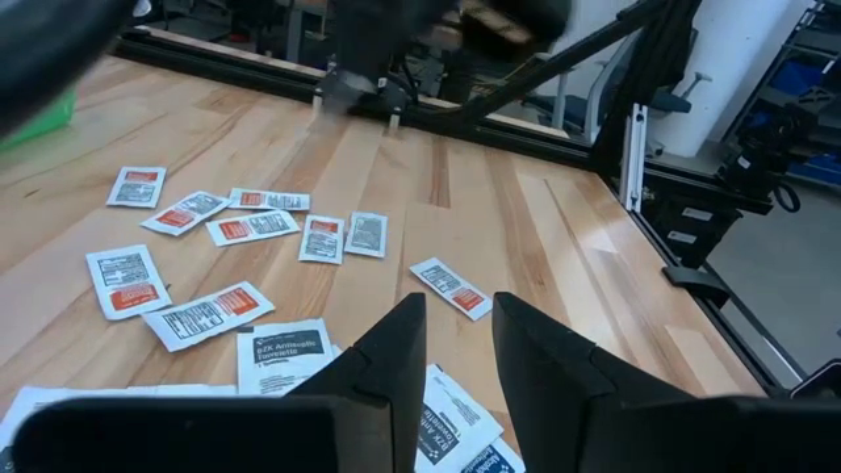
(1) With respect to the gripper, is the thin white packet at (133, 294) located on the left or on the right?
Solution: left
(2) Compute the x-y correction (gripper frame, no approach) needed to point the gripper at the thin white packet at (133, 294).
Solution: left: 177 mm; down: 57 mm
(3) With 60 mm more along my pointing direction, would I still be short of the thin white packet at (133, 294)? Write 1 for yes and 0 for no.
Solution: 1
